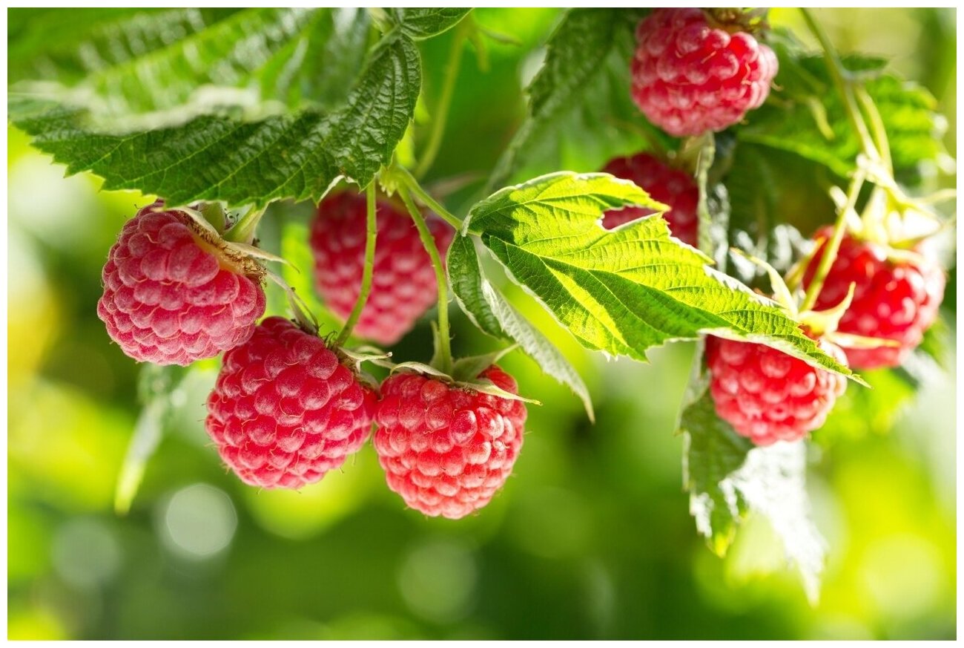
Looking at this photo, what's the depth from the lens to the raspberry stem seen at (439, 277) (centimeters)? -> 18.9 centimeters
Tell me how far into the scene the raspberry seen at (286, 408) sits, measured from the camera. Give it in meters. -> 0.193 meters
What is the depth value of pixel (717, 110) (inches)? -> 7.9 inches
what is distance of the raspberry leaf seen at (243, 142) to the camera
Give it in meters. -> 0.177 meters
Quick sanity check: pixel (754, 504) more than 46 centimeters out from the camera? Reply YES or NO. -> NO
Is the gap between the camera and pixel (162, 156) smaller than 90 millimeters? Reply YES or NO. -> NO
